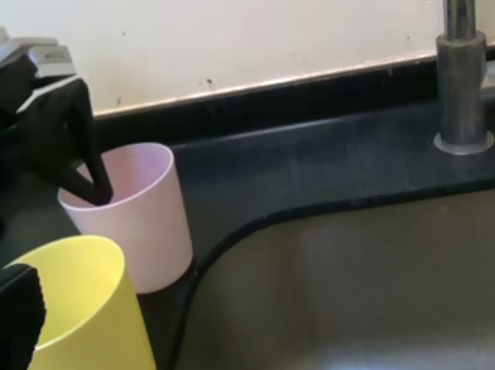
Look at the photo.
### If the pink cup at pixel column 140, row 220 were nudged slightly to the right from the camera's view, would the pink cup at pixel column 140, row 220 and the tap end up further apart or closer together?
(A) further apart
(B) closer together
(B) closer together

### Suppose something hits the tap on the side opposite the pink cup at pixel column 140, row 220. Does the tap move left or right in the image?
(A) left
(B) right
(A) left

### If a depth map placed the yellow cup at pixel column 93, row 360 at the distance where the tap really is, would the mapped distance for the yellow cup at pixel column 93, row 360 be too high or too low?
(A) too high
(B) too low
(A) too high

### Printing this photo line by line beginning at the top, would the pink cup at pixel column 140, row 220 start printing later than the tap?
(A) no
(B) yes
(B) yes

### If this photo were rotated 180 degrees, which side would the yellow cup at pixel column 93, row 360 be on, right or left?
(A) left
(B) right
(B) right

